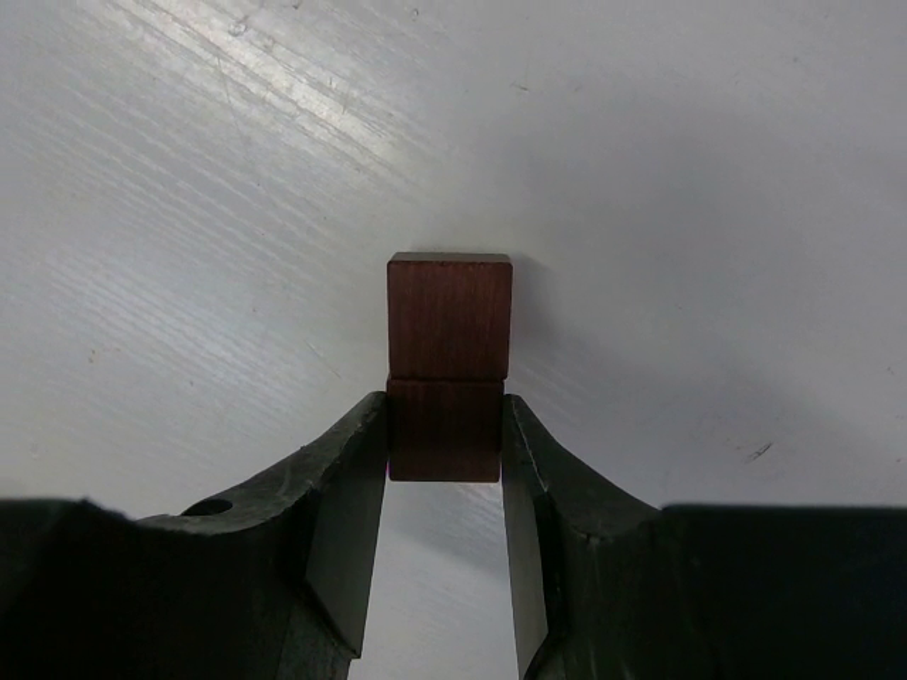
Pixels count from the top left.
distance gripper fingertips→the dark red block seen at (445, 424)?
0.6 centimetres.
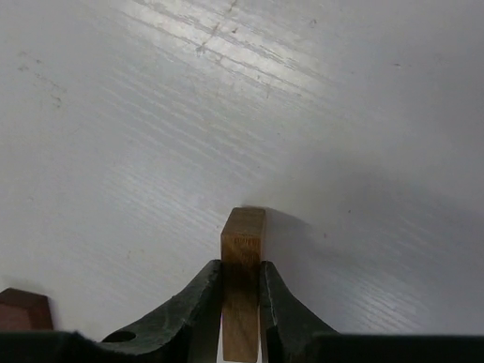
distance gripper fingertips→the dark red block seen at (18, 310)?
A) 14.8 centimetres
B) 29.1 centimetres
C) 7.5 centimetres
A
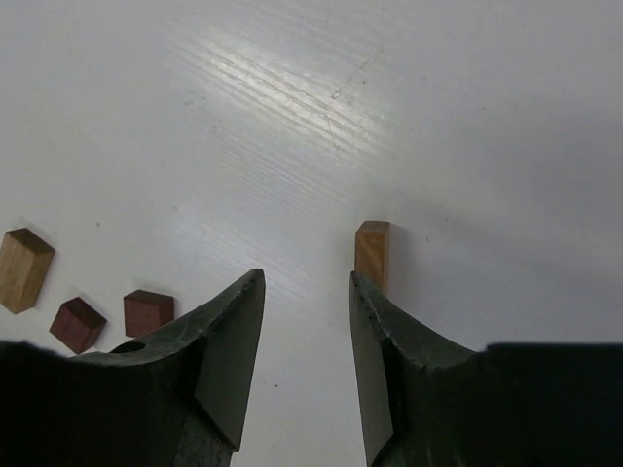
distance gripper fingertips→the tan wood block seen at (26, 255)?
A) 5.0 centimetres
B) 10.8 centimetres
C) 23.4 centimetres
C
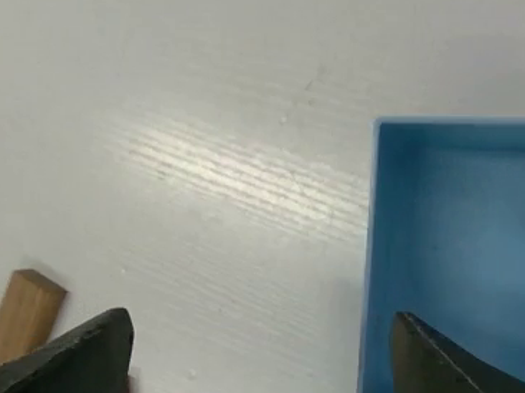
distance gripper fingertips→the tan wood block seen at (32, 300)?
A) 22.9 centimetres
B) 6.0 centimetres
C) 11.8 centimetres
A
